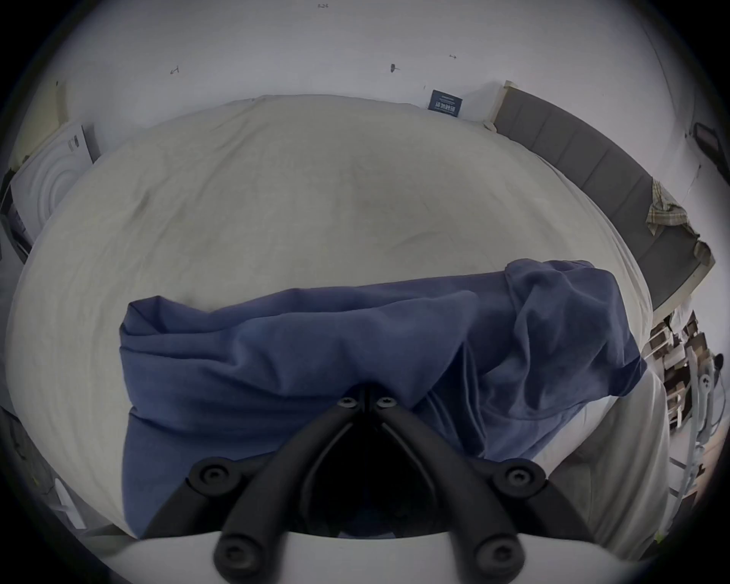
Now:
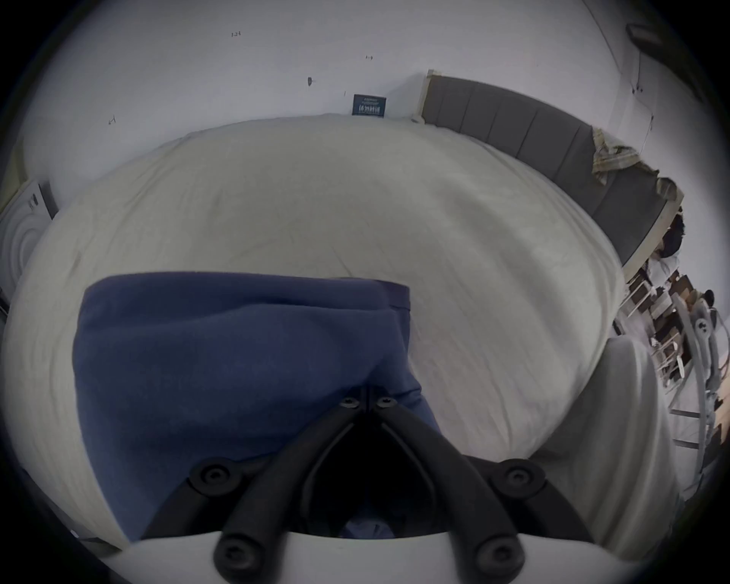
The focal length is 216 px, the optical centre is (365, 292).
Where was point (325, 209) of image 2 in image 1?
[465, 213]
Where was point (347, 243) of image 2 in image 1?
[492, 252]
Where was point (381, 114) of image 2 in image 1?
[455, 114]
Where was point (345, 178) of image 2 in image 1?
[467, 184]
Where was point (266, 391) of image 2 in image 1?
[494, 375]
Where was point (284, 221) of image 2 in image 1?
[435, 215]
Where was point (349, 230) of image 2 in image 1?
[489, 239]
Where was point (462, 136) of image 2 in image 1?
[534, 155]
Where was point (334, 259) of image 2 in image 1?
[487, 264]
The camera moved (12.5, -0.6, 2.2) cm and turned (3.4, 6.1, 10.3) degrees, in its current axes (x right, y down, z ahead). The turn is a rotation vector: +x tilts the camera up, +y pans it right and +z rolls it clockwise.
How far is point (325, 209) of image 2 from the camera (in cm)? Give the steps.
In image 1: (465, 213)
Lens distortion: too large to triangulate
Depth ~ 23.4 cm
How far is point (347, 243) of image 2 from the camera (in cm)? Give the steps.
In image 1: (492, 252)
Lens distortion: too large to triangulate
Depth ~ 20.4 cm
